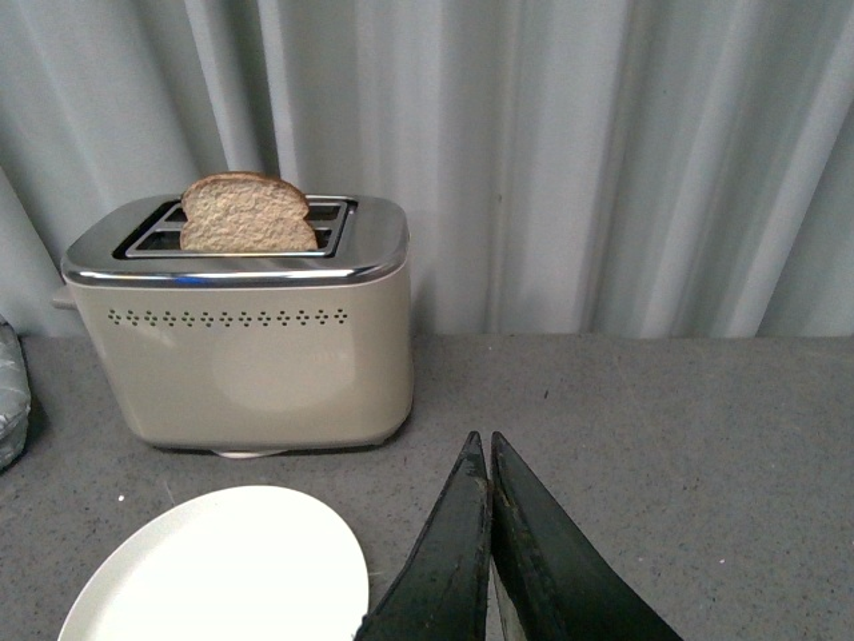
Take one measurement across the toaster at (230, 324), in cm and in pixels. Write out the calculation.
Real span ≈ 23.8 cm
Edge pixels: (84, 324), (408, 324)
Span in pixels = 408 − 84 = 324 px
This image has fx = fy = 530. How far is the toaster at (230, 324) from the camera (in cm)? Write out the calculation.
Depth = focal length × real span ÷ span in pixels = 530 × 23.8 ÷ 324 = 38.9 cm
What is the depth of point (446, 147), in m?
0.521
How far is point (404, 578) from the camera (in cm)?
6.4
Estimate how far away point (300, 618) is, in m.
0.340
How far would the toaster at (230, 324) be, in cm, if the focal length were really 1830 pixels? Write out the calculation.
Depth = focal length × real span ÷ span in pixels = 1830 × 23.8 ÷ 324 = 134.4 cm
